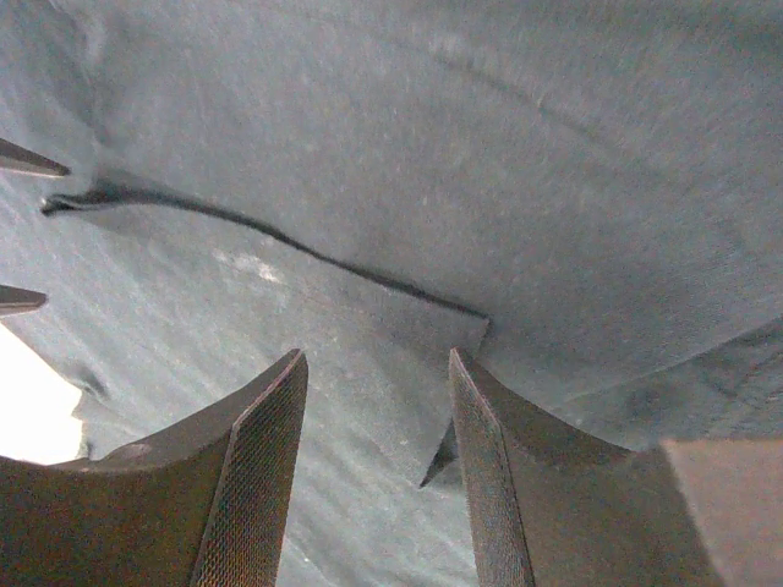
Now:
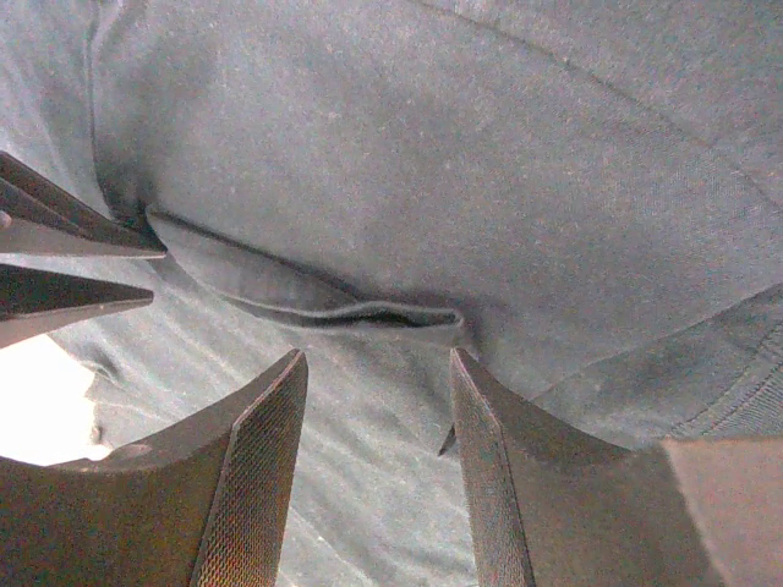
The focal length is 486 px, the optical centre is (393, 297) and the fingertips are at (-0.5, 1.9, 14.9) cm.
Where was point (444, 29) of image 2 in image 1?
[419, 68]
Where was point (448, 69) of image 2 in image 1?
[424, 104]
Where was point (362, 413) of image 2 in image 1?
[346, 439]
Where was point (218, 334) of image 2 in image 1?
[203, 357]
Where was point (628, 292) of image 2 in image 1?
[610, 329]
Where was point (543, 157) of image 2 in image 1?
[521, 193]
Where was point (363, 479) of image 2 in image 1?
[348, 504]
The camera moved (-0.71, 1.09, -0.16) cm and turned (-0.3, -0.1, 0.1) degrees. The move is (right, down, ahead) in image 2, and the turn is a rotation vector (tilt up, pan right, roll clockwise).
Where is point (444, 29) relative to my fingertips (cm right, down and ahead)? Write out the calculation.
Same point in image 1: (419, 68)
Lens distortion: small
With the camera's turn undone = (419, 68) rotated by (0.3, 0.1, -0.1) degrees = (420, 65)
Shift in y = 65 - 29 = 36 px
Pixels from centre = 65 - 297 = -232 px
Depth = (focal length · move down - pixels from centre · move ahead) / shift = (486 · 1.09 - (-232) · (-0.16)) / 36 = (529.74 - 37.12) / 36 = 492.62 / 36 = 13.7 cm
Right of the camera = (x - centre x) · depth / focal length = (444 - 393) · 13.7 / 486 = 1.4 cm
Down from the camera = (y - centre y) · depth / focal length = (29 - 297) · 13.7 / 486 = -7.6 cm
From the fingertips = (right, down, depth) - fingertips = (1.4, -7.6, 13.7) - (-0.5, 1.9, 14.9) = (1.9, -9.5, -1.2) cm
Between the fingers? no
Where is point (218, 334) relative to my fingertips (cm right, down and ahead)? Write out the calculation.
Same point in image 1: (203, 357)
Lens distortion: small
With the camera's turn undone = (203, 357) rotated by (0.3, 0.1, -0.1) degrees = (204, 355)
Shift in y = 355 - 334 = 21 px
Pixels from centre = 355 - 297 = 58 px
Depth = (focal length · move down - pixels from centre · move ahead) / shift = (486 · 1.09 - 58 · (-0.16)) / 21 = (529.74 - (-9.28)) / 21 = 539.02 / 21 = 25.7 cm
Right of the camera = (x - centre x) · depth / focal length = (218 - 393) · 25.7 / 486 = -9.3 cm
Down from the camera = (y - centre y) · depth / focal length = (334 - 297) · 25.7 / 486 = 2.0 cm
From the fingertips = (right, down, depth) - fingertips = (-9.3, 2.0, 25.7) - (-0.5, 1.9, 14.9) = (-8.8, 0.1, 10.8) cm
Between the fingers? no
